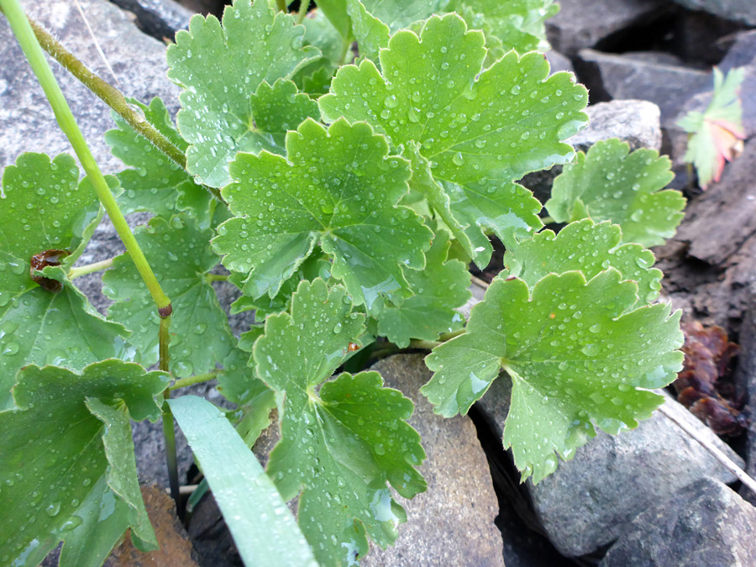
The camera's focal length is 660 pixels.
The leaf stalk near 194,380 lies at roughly 13.7 centimeters from the camera.
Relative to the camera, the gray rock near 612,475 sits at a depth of 15.2 centimeters.
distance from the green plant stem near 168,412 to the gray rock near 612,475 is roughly 10.0 centimeters
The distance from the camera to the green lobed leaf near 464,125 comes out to 13.1 centimeters.
